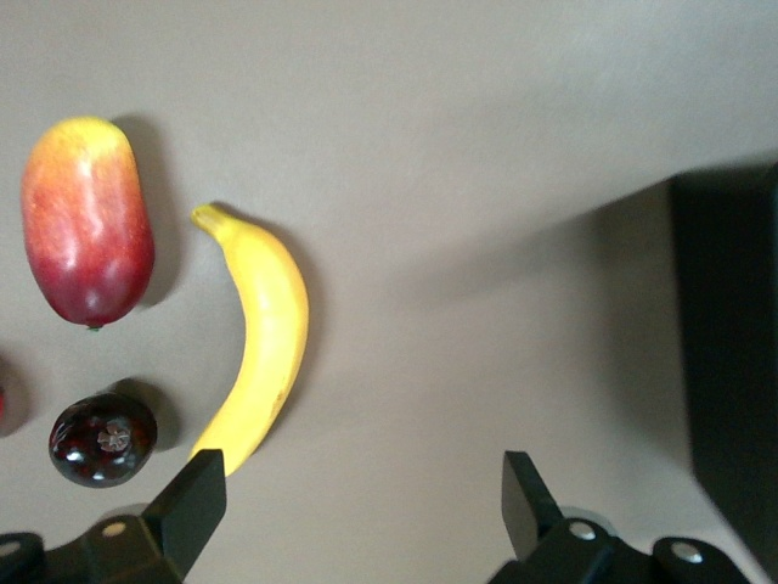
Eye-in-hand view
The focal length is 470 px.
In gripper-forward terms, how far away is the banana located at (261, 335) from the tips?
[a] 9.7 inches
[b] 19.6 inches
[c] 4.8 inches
c
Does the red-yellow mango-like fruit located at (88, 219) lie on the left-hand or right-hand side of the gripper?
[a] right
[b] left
b
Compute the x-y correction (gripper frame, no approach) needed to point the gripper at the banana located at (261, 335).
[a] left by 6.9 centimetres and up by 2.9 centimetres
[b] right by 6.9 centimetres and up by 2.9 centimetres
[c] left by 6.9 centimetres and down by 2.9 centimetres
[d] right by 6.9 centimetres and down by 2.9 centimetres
a
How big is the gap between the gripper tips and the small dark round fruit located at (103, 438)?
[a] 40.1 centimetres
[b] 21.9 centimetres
b
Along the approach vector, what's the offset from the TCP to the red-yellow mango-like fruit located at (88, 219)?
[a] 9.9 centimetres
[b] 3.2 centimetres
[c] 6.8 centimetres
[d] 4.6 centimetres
a
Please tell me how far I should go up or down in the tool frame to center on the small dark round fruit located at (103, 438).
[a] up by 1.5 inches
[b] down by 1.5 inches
b
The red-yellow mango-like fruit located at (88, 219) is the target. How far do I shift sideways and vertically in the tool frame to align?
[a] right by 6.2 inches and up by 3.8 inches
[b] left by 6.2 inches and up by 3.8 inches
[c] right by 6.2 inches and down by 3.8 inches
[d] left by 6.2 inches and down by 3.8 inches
b
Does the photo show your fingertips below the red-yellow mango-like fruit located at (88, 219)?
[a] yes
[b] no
a
